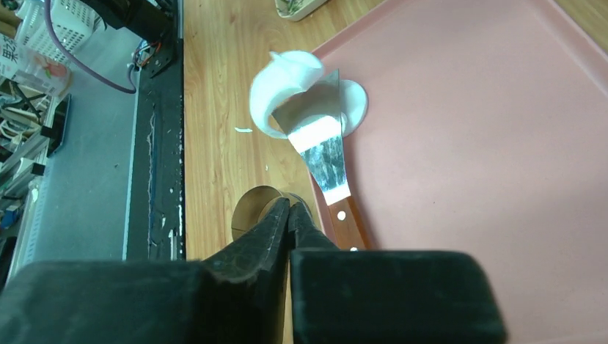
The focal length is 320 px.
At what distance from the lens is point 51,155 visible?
0.754m

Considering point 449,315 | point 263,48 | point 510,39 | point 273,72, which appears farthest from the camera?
point 263,48

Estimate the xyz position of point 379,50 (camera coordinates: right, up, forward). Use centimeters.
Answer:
(7.3, 11.8, 30.4)

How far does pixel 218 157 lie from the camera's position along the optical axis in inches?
15.64

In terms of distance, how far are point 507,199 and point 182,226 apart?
0.350 metres

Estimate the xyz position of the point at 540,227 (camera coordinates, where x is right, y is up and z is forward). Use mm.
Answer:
(148, -35, 195)

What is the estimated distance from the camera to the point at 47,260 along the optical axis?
0.591 metres

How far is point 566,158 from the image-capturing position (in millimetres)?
198

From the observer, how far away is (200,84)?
475 millimetres

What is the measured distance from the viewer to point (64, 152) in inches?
27.92

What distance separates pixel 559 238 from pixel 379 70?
0.193 meters

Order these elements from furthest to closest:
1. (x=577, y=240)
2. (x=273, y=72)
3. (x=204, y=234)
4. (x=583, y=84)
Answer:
(x=204, y=234)
(x=273, y=72)
(x=583, y=84)
(x=577, y=240)

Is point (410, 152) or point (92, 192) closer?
point (410, 152)

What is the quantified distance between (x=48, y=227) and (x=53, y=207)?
1.72 inches

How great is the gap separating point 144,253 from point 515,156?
16.97 inches

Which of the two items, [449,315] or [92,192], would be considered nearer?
[449,315]

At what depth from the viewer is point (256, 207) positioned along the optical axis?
1.061 ft

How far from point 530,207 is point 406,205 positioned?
3.13 inches

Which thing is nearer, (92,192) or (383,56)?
(383,56)

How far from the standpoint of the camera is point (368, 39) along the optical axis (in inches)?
12.45

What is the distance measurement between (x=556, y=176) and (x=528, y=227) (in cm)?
3.7

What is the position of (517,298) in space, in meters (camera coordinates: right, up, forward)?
(0.021, -0.013, 0.031)

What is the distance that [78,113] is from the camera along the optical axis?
0.735 m
